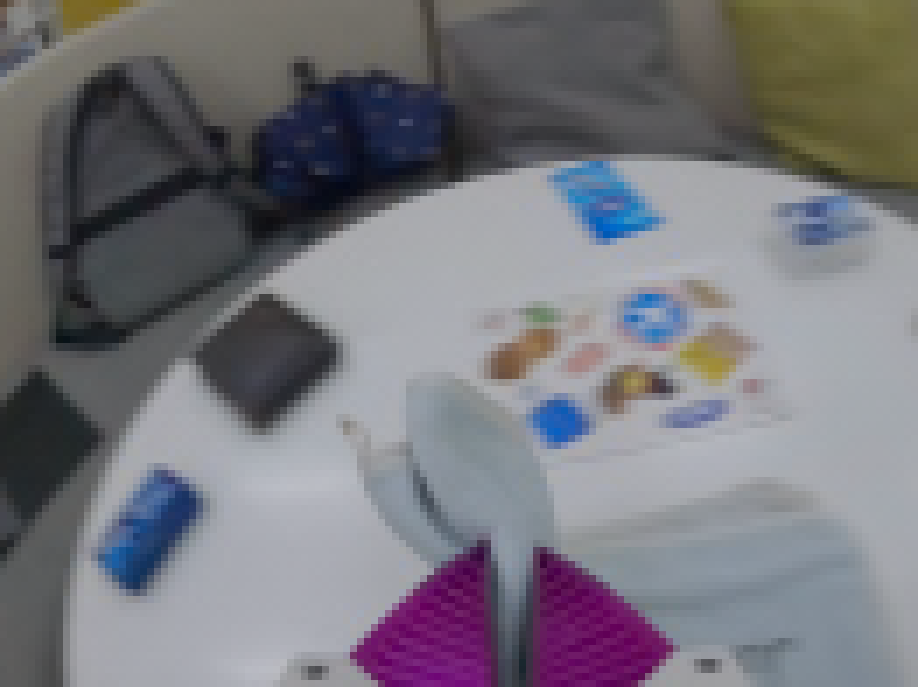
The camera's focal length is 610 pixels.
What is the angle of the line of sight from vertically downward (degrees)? 45
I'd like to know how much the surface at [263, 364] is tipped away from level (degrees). 3
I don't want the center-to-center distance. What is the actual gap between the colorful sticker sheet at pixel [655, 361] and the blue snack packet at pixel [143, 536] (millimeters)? 222
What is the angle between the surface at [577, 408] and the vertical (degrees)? 88
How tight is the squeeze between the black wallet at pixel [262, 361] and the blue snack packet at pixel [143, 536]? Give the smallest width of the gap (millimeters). 71
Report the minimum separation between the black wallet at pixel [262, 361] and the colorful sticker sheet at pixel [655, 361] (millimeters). 104
